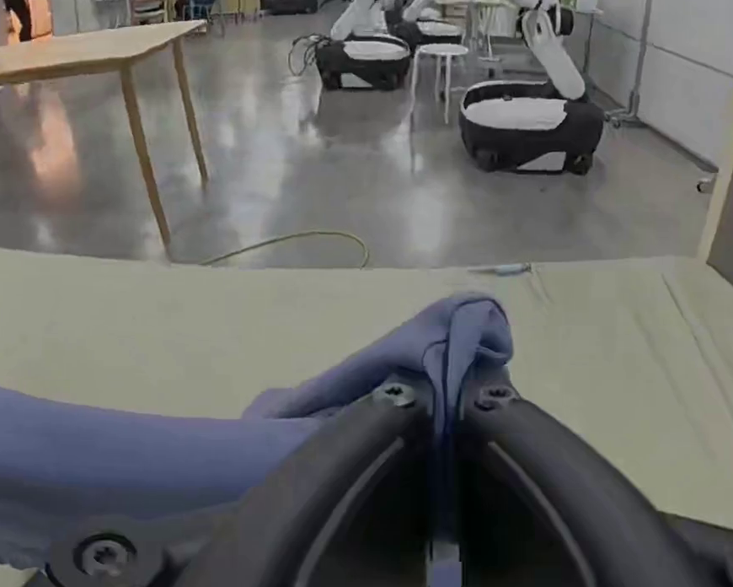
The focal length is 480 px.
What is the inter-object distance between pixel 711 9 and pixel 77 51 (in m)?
2.998

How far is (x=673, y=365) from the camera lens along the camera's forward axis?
2.059ft

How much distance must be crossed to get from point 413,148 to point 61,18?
6217 millimetres

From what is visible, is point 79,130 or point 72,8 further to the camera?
point 72,8

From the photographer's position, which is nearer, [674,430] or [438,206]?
[674,430]

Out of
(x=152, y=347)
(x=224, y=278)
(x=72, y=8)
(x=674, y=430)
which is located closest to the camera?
(x=674, y=430)

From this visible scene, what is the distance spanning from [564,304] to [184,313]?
0.652m

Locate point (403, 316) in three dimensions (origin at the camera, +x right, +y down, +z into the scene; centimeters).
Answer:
(6.0, 3.9, 79.4)

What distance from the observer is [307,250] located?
1.781 m

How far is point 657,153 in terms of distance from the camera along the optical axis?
7.593ft

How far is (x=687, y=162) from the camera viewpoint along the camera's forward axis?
2.201 metres

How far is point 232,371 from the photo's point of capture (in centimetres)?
70.9

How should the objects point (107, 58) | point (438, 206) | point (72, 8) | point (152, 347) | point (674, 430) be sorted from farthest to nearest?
point (72, 8) → point (438, 206) → point (107, 58) → point (152, 347) → point (674, 430)

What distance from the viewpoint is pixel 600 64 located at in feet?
9.684

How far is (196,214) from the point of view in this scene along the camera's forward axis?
2025 millimetres

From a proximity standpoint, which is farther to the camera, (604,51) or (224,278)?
(604,51)

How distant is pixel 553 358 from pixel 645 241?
1.310 metres

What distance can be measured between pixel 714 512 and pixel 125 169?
9.309 feet

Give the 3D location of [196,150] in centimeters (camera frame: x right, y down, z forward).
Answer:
(-85.3, -65.2, 220.9)

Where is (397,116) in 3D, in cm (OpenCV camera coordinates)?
(18.3, -112.8, 292.7)

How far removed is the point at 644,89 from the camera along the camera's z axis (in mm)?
2467

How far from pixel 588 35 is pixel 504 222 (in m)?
2.345

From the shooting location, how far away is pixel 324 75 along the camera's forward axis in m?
3.291
